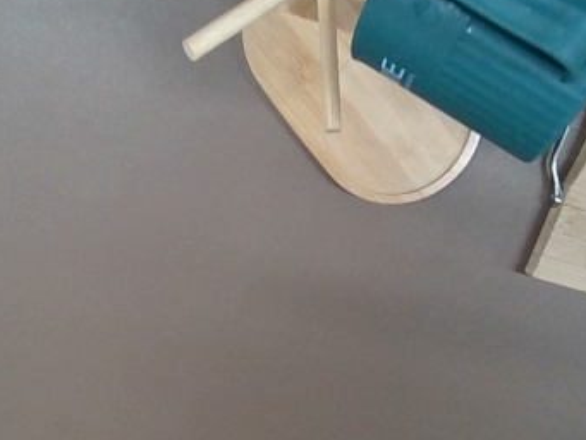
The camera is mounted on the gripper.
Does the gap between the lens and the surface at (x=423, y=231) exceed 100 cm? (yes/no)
No.
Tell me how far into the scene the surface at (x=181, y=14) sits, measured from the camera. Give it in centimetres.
Around 52.1 cm.
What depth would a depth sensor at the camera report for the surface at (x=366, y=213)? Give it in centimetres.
Around 56.6 cm.
